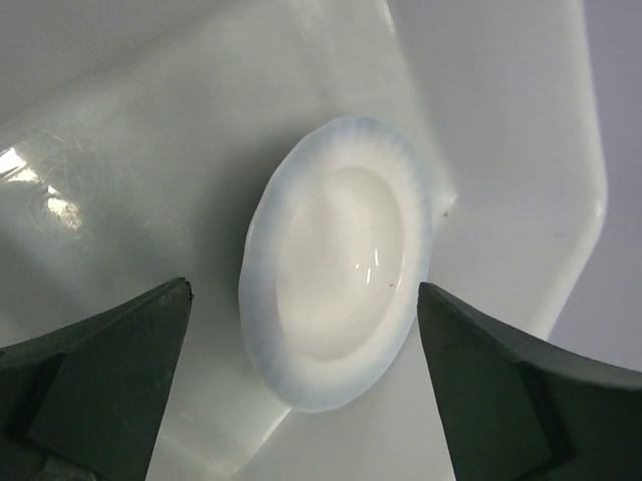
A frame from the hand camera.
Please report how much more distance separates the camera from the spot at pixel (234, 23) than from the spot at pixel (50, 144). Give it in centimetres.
4.8 cm
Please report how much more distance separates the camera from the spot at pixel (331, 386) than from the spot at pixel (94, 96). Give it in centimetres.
6.8 cm
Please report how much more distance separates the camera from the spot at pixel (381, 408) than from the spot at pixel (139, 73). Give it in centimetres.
7.1 cm
